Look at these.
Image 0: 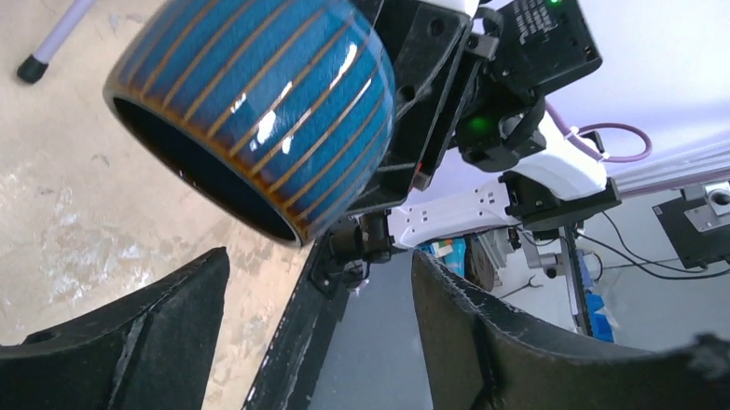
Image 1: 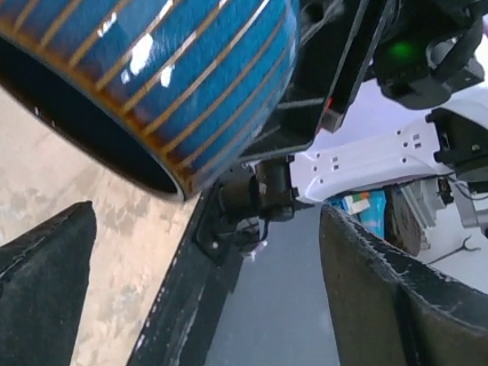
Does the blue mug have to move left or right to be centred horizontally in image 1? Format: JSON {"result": "right"}
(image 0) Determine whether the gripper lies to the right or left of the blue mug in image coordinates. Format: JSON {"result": "right"}
